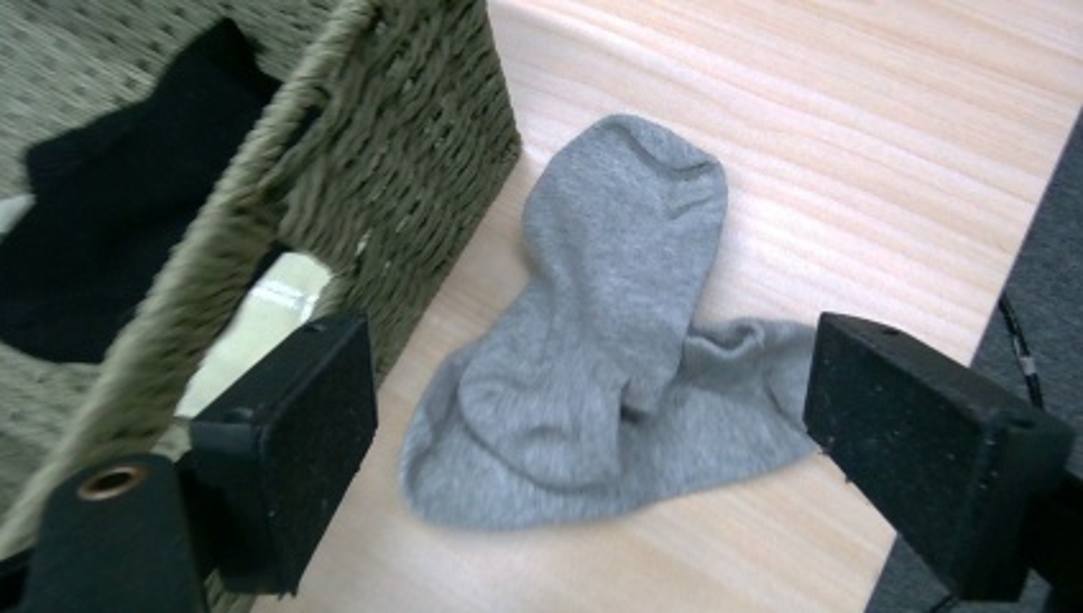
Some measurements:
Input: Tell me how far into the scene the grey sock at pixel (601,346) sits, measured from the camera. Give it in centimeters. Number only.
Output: 21.6
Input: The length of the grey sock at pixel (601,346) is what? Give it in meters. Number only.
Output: 0.148
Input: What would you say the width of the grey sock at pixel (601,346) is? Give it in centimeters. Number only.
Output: 6.3
